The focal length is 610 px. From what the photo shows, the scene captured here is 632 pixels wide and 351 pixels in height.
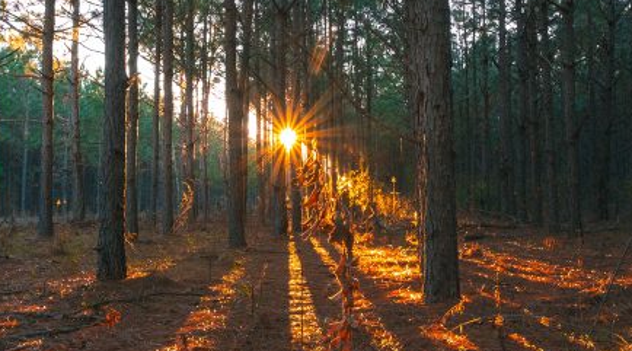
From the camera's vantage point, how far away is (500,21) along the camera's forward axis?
18.9 metres

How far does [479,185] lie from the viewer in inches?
1073

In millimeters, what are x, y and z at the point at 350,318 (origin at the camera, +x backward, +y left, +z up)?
(-1955, -111, -460)

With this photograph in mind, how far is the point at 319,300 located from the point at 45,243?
30.9 feet

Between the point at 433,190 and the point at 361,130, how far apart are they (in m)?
24.4

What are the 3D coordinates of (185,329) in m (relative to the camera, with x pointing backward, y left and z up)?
(-4.99, 1.07, -1.27)

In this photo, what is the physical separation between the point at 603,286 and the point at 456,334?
2.84m

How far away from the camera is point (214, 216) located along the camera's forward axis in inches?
1323

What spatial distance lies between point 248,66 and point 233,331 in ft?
30.9

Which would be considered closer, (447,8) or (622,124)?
(447,8)

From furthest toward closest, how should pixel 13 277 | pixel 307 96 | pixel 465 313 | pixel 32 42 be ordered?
pixel 307 96
pixel 32 42
pixel 13 277
pixel 465 313

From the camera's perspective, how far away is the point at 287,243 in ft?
49.1

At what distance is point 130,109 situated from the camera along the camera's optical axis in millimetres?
17343

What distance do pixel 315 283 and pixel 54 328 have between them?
148 inches

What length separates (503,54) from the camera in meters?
17.2

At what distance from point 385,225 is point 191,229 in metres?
7.23

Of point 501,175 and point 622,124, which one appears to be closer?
point 501,175

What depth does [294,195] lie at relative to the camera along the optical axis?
18774 mm

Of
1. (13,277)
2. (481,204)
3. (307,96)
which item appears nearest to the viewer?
(13,277)

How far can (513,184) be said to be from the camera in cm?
2242

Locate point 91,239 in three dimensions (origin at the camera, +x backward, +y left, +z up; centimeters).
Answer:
(-1508, 556, -159)

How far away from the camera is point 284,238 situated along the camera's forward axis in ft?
53.6

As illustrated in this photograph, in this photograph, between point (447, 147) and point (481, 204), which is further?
point (481, 204)
